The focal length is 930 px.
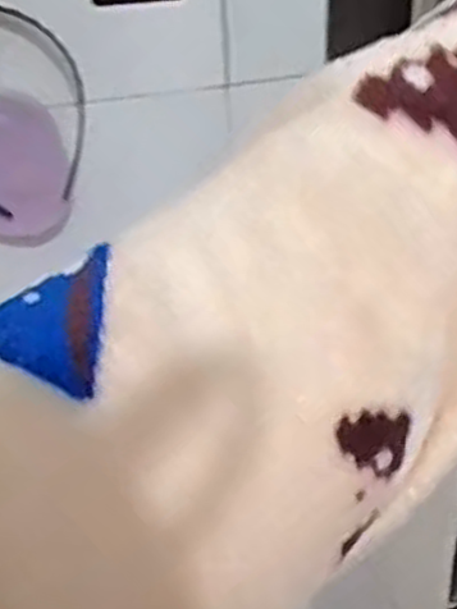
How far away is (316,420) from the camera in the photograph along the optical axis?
19.1 centimetres

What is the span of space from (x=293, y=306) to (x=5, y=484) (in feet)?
0.213

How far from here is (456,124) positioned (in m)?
0.194

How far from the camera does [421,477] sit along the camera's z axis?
222mm

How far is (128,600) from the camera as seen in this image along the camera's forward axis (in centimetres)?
17.7

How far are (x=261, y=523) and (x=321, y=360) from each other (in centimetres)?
3.5

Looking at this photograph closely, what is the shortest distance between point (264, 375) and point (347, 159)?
49mm

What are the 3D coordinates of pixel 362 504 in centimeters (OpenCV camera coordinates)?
(3.0, 4.5, 20.4)

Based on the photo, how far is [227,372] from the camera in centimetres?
18.6

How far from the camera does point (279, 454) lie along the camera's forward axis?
7.36 inches

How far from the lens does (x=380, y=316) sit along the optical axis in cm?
19.4

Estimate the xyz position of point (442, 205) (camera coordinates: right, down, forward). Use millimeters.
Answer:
(45, -21, 195)

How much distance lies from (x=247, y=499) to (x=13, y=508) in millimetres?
44

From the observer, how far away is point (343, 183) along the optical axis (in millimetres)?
196

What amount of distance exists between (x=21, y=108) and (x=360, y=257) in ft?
1.837

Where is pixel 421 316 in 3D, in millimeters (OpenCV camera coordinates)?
(41, 3, 196)

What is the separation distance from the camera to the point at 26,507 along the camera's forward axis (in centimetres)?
17.5
